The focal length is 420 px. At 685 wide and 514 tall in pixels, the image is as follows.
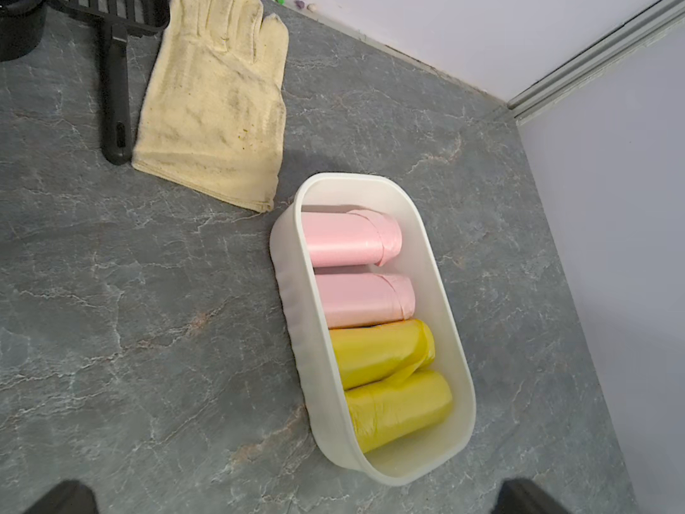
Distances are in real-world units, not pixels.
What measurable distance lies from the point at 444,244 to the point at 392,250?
165 millimetres

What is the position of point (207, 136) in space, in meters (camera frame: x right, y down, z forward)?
(-0.125, -0.104, 0.379)

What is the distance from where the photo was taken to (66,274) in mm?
272

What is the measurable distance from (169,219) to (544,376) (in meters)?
0.56

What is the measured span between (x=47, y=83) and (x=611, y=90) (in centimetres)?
85.6

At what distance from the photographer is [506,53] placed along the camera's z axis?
0.77 m

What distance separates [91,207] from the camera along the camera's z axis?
11.66 inches

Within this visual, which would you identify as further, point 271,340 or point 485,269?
point 485,269

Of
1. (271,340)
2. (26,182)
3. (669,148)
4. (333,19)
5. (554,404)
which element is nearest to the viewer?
(26,182)

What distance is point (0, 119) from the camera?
27.2 cm

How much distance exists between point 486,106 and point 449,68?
10.2 centimetres

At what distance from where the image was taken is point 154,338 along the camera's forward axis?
0.982ft

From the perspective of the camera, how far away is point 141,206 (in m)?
0.32

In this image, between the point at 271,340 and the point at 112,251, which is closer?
the point at 112,251

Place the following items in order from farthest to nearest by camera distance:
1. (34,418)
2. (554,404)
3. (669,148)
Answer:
1. (669,148)
2. (554,404)
3. (34,418)

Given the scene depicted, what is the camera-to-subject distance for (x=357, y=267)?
43.3cm

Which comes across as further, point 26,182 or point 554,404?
point 554,404

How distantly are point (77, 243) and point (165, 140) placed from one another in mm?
114

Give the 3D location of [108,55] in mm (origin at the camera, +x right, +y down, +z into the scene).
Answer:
(-191, -154, 326)

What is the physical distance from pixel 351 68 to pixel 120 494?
0.52 metres

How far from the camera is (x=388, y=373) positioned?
1.272 ft

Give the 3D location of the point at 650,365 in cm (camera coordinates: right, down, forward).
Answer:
(47.7, 16.1, 74.0)

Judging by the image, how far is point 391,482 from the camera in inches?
12.88
